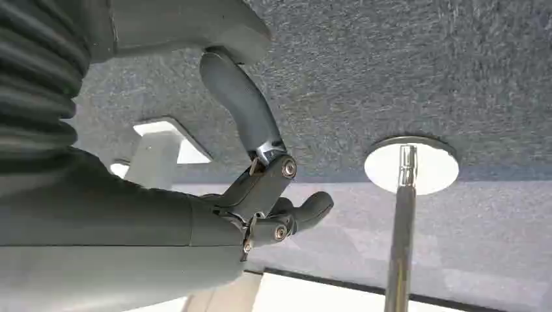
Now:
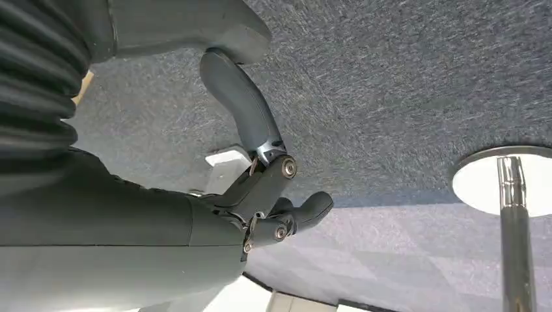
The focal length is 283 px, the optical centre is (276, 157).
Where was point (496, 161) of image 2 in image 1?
[400, 148]
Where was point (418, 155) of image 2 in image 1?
[339, 138]
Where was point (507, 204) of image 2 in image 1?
[402, 184]
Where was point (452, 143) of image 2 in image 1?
[366, 130]
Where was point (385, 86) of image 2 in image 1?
[314, 73]
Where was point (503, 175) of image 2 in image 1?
[403, 160]
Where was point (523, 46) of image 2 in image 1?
[423, 54]
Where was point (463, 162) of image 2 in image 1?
[374, 147]
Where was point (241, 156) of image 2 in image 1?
[172, 128]
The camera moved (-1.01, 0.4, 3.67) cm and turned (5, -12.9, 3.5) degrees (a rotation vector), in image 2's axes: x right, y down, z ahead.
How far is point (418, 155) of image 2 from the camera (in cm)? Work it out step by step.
Match in image 1: (339, 138)
Lens distortion: small
With the camera's turn undone = (339, 138) rotated by (-5, 12.9, -3.5) degrees = (410, 156)
Parallax in x = 410 - 418 = -8 px, too small to triangulate
Estimated depth ≈ 82.5 cm
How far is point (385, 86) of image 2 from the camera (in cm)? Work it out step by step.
Match in image 1: (314, 73)
Lens distortion: small
With the camera's turn undone = (314, 73) rotated by (-5, 12.9, -3.5) degrees = (376, 91)
Parallax in x = 376 - 385 = -9 px, too small to triangulate
Estimated depth ≈ 66.2 cm
